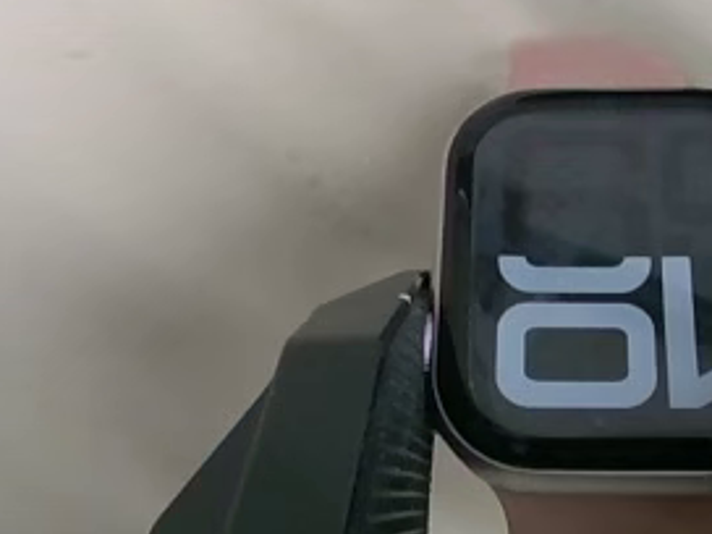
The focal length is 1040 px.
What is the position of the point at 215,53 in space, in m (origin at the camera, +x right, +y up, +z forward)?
(-0.025, 0.039, 0.192)

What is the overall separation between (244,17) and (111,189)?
5.0 cm

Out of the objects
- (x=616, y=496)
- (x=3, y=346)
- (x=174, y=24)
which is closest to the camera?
(x=616, y=496)

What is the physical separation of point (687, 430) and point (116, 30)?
0.130 meters

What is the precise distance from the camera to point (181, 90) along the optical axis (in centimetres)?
18.4

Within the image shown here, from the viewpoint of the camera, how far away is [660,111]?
0.323ft

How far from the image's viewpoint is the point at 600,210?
0.314 feet

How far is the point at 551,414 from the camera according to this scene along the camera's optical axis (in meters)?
0.088

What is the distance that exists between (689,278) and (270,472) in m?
0.043

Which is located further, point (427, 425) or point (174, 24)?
point (174, 24)

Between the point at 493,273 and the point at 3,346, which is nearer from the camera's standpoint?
the point at 493,273

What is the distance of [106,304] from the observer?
0.524 ft

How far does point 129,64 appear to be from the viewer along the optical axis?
18.0 centimetres

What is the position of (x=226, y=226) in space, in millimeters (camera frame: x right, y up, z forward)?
(-21, 7, 178)

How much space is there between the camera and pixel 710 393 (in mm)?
86

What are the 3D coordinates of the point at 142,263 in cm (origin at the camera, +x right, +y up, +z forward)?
(-3.2, 0.1, 16.6)

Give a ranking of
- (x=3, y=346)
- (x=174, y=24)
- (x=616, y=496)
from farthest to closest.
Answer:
(x=174, y=24) > (x=3, y=346) > (x=616, y=496)

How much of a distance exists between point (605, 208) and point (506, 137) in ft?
0.041

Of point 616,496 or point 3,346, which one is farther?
point 3,346

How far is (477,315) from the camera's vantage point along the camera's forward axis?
0.094 metres

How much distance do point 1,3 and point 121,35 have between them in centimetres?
1.9

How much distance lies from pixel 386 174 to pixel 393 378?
122 mm

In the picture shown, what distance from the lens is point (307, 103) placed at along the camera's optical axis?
0.199 m
